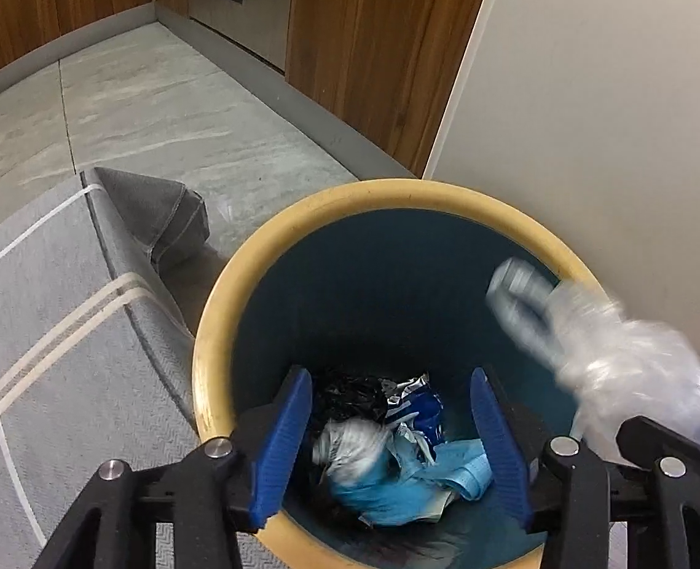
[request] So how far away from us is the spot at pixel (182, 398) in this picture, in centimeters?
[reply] 18.4 centimeters from the camera.
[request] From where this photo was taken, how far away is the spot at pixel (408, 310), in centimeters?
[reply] Roughly 33.4 centimeters.
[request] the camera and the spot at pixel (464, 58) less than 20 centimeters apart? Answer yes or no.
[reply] no
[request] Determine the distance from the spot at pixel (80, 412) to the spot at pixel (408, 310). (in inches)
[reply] It comes to 10.8 inches.
